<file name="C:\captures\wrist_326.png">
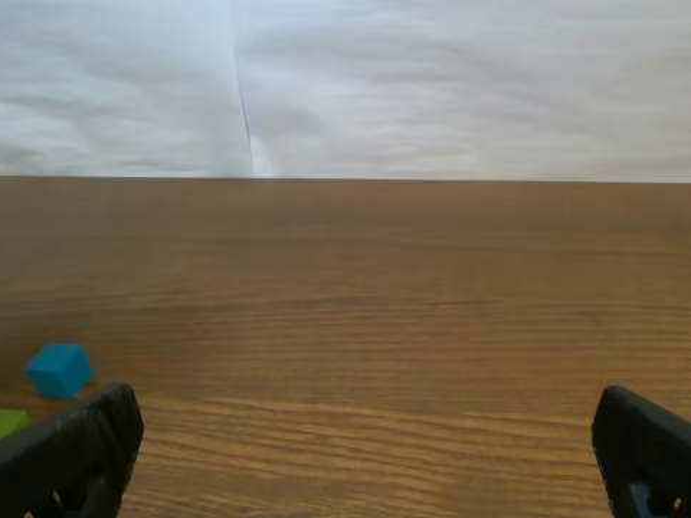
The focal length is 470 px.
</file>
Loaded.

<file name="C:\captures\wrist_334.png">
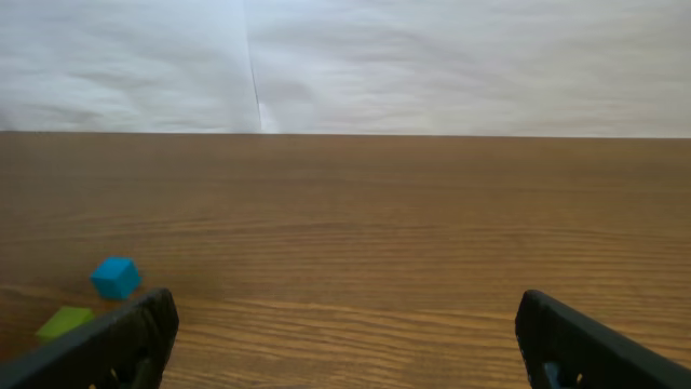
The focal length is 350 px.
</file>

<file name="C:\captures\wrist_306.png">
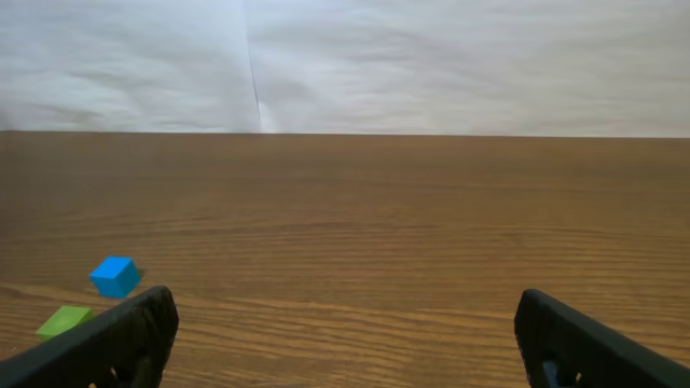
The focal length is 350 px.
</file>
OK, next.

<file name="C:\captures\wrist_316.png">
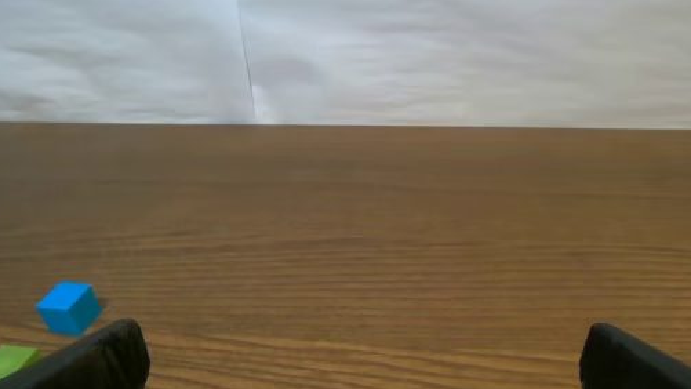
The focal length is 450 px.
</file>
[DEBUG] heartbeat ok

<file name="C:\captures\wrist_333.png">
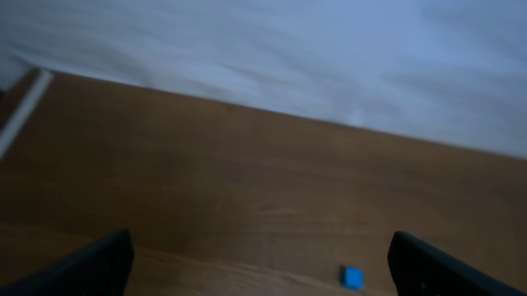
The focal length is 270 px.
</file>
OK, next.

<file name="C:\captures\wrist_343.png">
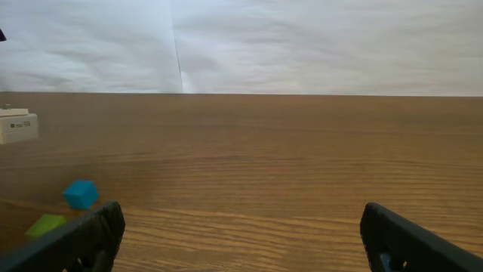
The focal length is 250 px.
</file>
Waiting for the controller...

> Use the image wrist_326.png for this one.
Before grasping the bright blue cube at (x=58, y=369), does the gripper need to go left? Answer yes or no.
yes
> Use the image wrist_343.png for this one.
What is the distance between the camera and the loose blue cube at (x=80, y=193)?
320 mm
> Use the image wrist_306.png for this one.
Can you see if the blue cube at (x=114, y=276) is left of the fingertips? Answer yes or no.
yes
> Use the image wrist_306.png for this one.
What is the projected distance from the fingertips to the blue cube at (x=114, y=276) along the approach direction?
170 mm
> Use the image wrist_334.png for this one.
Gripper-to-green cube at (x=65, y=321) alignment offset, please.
left by 223 mm, then down by 144 mm
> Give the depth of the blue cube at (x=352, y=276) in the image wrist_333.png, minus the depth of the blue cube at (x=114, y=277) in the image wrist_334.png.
126 mm
